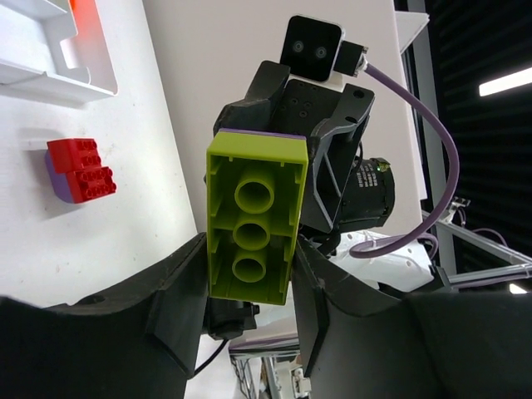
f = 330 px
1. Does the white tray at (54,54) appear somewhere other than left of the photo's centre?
No.
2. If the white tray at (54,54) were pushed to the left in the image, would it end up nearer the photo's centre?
No.
